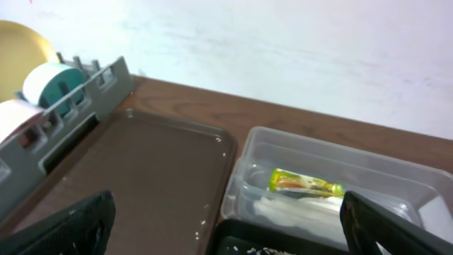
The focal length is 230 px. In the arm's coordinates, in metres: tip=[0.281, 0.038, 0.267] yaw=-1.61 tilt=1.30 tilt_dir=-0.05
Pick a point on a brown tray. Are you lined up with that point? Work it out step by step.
Brown tray: pixel (156, 158)
Going straight down, the gripper lands: below the image
Error right in the image ≈ -0.128 m
Error up in the image ≈ 0.257 m
Image right, in the arm's axes = (cos(yaw), sin(yaw)) = (cos(-1.61), sin(-1.61)) = (-0.039, -0.999)
Image up, in the arm's axes = (-sin(yaw), cos(yaw)) = (0.999, -0.039)
Move = error right × image right + error up × image up = -0.128 × (-0.039, -0.999) + 0.257 × (0.999, -0.039) = (0.262, 0.118) m
Target = tip + move = (0.281, 0.038) + (0.262, 0.118) = (0.543, 0.156) m
Length of the move = √(0.262² + 0.118²) = 0.287 m
Lined up (within 0.02 m)? 0.287 ≥ 0.02, so no
